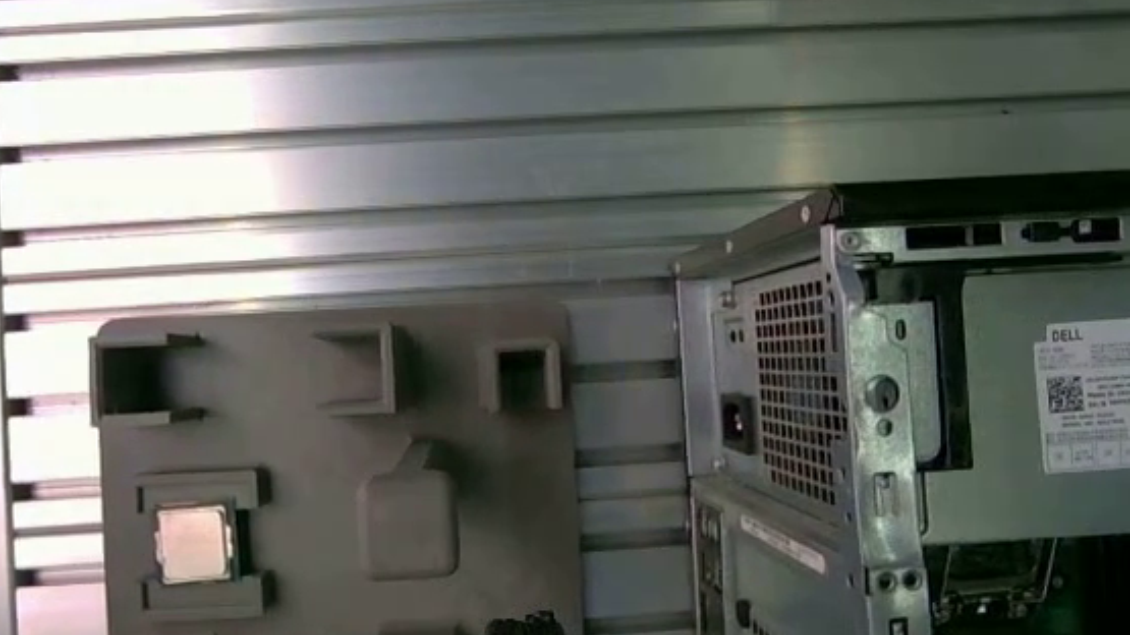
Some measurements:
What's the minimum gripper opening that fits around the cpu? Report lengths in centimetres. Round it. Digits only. 3
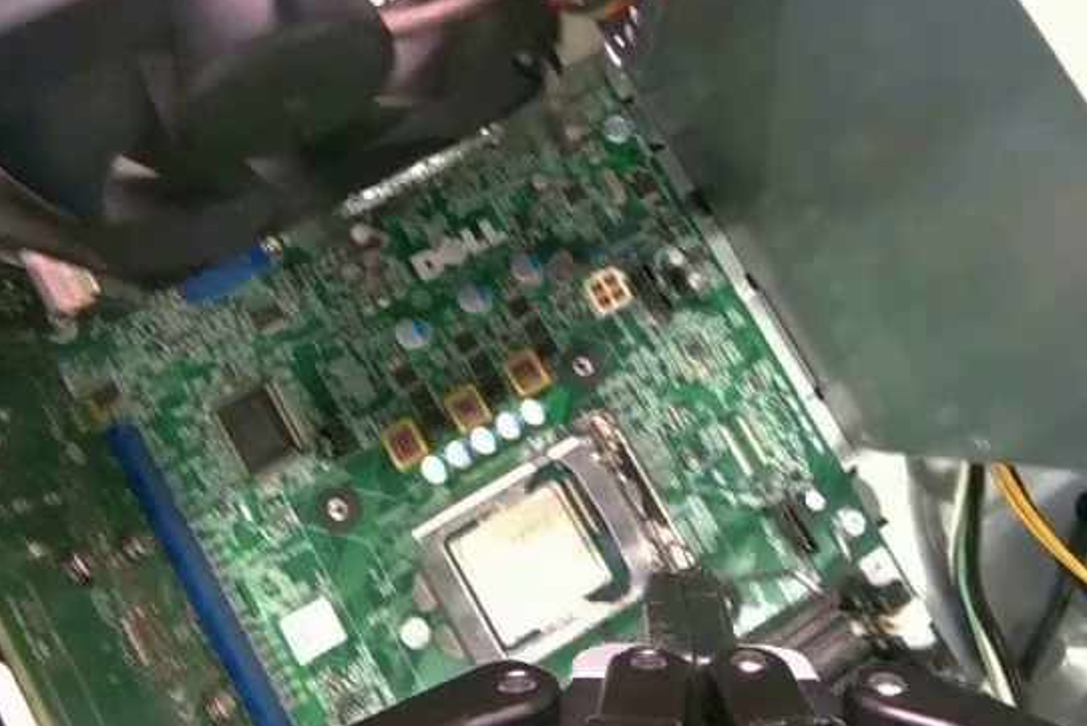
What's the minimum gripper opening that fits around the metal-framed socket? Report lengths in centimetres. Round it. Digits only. 6
